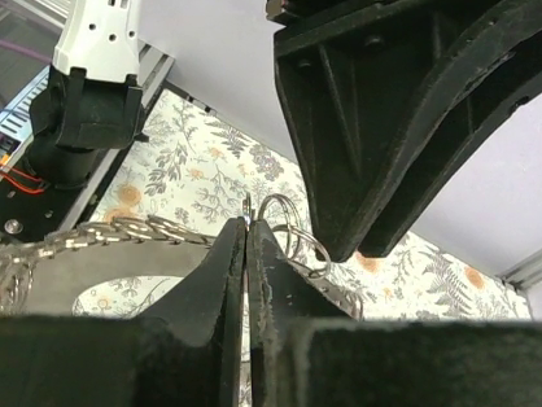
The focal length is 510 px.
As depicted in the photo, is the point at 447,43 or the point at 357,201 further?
the point at 357,201

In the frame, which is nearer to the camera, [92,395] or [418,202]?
[92,395]

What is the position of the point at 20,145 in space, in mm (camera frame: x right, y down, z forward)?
(-266, -61, 524)

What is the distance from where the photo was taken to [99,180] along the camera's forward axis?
1.810 feet

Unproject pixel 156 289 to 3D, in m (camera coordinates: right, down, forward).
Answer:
(-0.116, 0.086, 0.516)

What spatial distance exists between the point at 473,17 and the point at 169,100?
0.608 metres

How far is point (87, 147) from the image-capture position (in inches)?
17.51

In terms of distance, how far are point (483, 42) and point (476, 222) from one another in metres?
0.816

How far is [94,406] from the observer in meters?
0.031

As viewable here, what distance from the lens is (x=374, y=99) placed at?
0.531 ft

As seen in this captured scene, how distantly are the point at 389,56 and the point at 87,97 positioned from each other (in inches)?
12.88

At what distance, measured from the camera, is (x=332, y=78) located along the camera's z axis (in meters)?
0.166

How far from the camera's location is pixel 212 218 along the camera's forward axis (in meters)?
0.612

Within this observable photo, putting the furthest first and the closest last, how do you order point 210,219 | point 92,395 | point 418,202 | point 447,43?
1. point 210,219
2. point 418,202
3. point 447,43
4. point 92,395

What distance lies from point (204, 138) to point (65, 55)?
30.5 centimetres

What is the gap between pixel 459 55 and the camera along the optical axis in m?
0.134

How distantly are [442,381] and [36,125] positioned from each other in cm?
47.1

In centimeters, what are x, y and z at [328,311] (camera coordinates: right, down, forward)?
(0.9, 1.7, 8.4)

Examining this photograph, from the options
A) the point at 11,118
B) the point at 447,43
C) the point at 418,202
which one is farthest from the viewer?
the point at 11,118

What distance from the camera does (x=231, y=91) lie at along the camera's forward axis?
0.782 metres

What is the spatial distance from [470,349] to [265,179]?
68.0 cm

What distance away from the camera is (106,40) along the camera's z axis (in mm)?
405

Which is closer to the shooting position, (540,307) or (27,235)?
(27,235)
